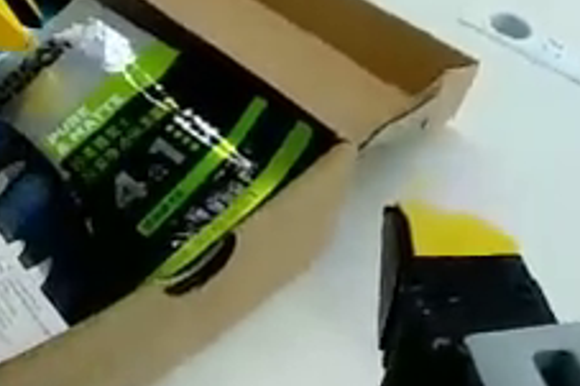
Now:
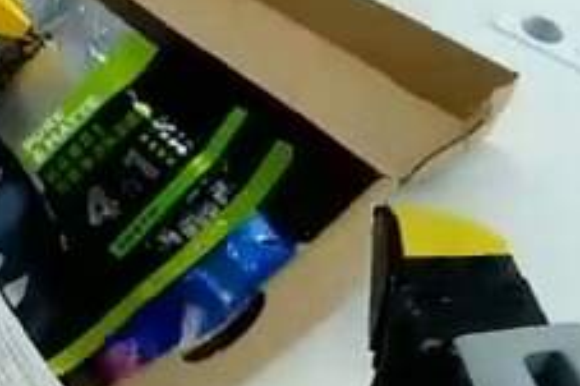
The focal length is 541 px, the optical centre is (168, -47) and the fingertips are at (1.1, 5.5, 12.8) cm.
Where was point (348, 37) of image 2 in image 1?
[314, 20]
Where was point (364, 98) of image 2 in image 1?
[324, 72]
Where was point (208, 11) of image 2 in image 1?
out of view
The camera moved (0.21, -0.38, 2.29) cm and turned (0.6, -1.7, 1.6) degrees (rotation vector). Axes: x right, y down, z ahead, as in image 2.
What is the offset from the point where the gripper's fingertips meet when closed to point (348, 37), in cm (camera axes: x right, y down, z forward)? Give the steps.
In image 1: (314, 20)
Lens distortion: too large to triangulate
Depth ≈ 34.0 cm
Right of the camera ≈ 11.9 cm
Down from the camera ≈ 5.5 cm
Offset = (right, down, depth) − fingertips = (11.9, 5.5, 34.0) − (1.1, 5.5, 12.8) = (10.8, 0.0, 21.2) cm
If I closed now, would that point be between the fingertips? no
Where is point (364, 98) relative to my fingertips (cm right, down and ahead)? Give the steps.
In image 1: (324, 72)
Lens distortion: too large to triangulate
Depth ≈ 26.9 cm
Right of the camera ≈ 10.5 cm
Down from the camera ≈ 7.8 cm
Offset = (right, down, depth) − fingertips = (10.5, 7.8, 26.9) − (1.1, 5.5, 12.8) = (9.4, 2.3, 14.1) cm
If I closed now, would that point be between the fingertips? no
